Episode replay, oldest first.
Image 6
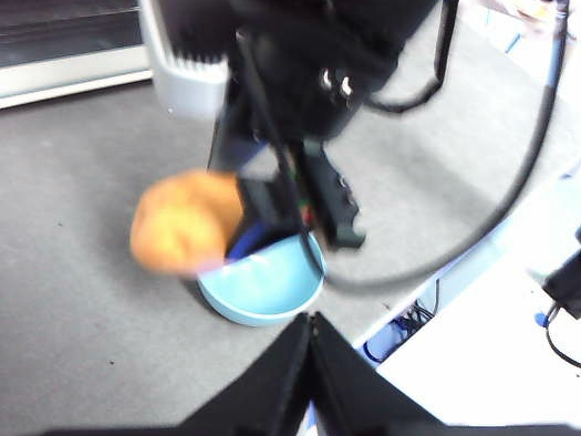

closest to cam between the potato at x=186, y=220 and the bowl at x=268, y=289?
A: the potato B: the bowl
A: the potato
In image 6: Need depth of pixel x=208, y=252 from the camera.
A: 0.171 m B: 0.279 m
B: 0.279 m
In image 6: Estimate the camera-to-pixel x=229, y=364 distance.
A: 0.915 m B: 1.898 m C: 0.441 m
C: 0.441 m
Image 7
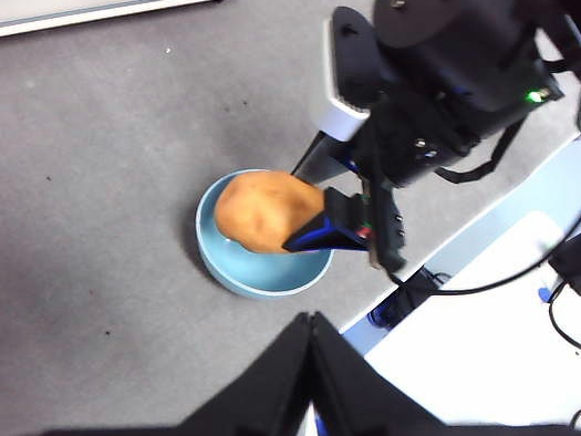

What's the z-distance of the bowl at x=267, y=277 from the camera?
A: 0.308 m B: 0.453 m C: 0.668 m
B: 0.453 m
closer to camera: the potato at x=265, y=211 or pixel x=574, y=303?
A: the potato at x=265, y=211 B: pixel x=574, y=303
A: the potato at x=265, y=211
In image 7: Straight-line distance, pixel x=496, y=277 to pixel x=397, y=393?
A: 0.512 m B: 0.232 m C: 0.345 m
A: 0.512 m
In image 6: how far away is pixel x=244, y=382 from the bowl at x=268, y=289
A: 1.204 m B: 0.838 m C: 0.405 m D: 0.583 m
C: 0.405 m
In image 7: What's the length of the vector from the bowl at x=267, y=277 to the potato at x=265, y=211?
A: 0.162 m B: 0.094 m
B: 0.094 m
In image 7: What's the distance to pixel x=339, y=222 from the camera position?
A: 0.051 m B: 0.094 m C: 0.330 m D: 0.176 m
C: 0.330 m
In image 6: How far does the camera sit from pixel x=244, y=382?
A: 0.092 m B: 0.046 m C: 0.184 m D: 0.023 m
A: 0.092 m
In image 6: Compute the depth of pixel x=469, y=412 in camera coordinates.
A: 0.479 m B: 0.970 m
A: 0.479 m
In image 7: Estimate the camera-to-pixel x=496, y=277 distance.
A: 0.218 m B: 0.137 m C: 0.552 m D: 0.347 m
C: 0.552 m
